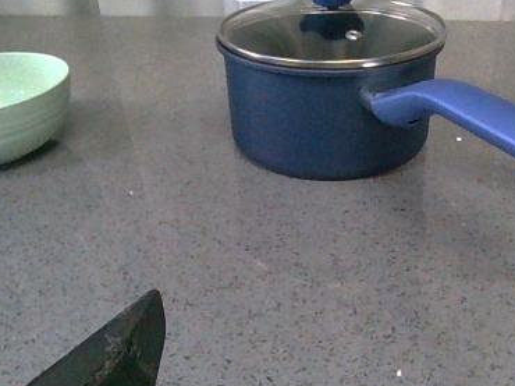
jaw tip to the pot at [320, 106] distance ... 27 centimetres.
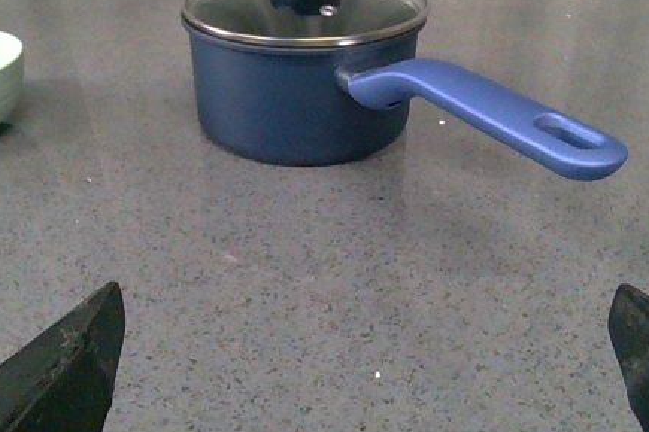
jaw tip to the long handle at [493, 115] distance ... 17 centimetres.
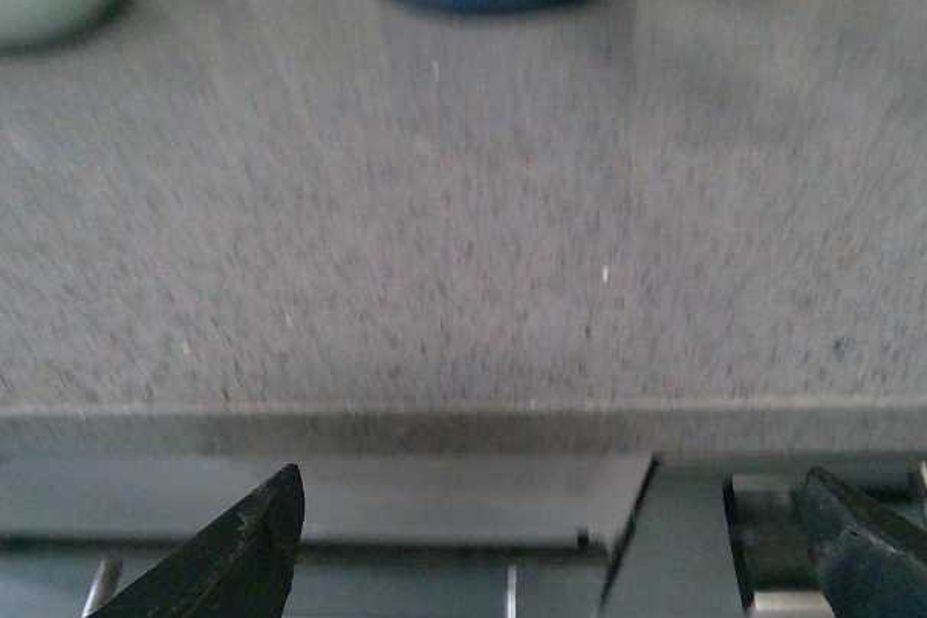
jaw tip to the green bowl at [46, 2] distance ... 36 centimetres.
